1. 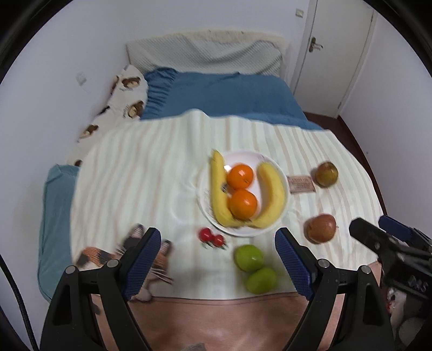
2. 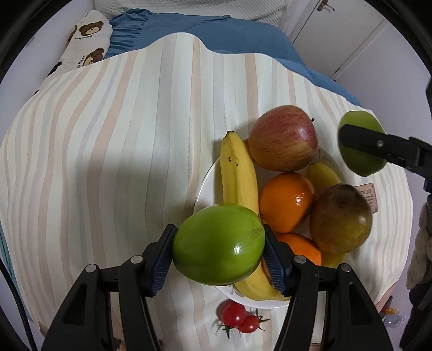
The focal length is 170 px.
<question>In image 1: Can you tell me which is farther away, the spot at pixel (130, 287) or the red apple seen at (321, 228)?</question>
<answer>The red apple seen at (321, 228).</answer>
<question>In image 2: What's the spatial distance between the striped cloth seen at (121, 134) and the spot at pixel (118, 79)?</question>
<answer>79 mm.</answer>
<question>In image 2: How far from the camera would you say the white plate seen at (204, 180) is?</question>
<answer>148 mm.</answer>
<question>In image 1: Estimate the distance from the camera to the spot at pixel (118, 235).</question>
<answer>253 mm.</answer>
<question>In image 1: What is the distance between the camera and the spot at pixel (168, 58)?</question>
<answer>1103 mm.</answer>
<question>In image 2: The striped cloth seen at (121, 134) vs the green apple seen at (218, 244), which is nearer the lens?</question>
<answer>The green apple.</answer>
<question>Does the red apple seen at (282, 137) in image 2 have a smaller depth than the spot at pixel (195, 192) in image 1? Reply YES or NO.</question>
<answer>YES.</answer>
